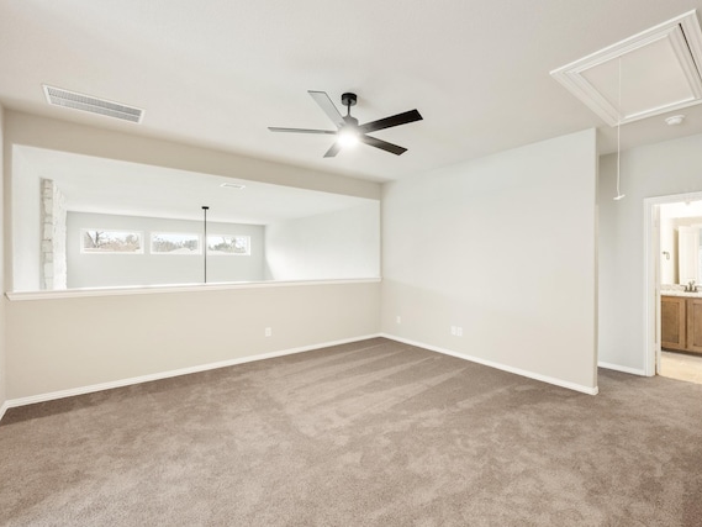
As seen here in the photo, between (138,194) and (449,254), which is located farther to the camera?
(138,194)

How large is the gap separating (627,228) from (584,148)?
4.44 ft

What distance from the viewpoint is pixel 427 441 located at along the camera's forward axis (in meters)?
2.54

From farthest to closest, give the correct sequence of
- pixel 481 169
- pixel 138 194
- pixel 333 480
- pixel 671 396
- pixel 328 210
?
pixel 328 210
pixel 138 194
pixel 481 169
pixel 671 396
pixel 333 480

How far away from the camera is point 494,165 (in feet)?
14.0

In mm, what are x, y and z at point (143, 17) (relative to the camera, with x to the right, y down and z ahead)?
(-1133, -1347, 1932)

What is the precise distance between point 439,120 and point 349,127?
1091 mm

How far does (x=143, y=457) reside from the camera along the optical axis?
2413mm

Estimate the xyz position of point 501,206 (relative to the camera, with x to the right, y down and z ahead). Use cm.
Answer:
(188, -71, 421)

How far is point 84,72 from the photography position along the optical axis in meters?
2.51

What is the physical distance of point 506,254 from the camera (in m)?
4.15

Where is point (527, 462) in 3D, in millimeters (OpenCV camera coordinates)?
(1184, 1330, 2256)

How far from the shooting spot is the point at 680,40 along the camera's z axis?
1.97 m

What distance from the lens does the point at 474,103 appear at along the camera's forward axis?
9.48 ft

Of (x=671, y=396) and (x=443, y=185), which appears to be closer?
(x=671, y=396)

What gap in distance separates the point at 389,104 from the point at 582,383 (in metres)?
3.35

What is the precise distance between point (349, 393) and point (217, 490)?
163 centimetres

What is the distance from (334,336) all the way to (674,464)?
13.3ft

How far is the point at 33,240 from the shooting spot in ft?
13.9

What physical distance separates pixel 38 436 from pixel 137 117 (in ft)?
9.03

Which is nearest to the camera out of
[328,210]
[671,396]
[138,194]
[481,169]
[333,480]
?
[333,480]

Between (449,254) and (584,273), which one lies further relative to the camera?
(449,254)

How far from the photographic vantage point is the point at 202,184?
4.96 m
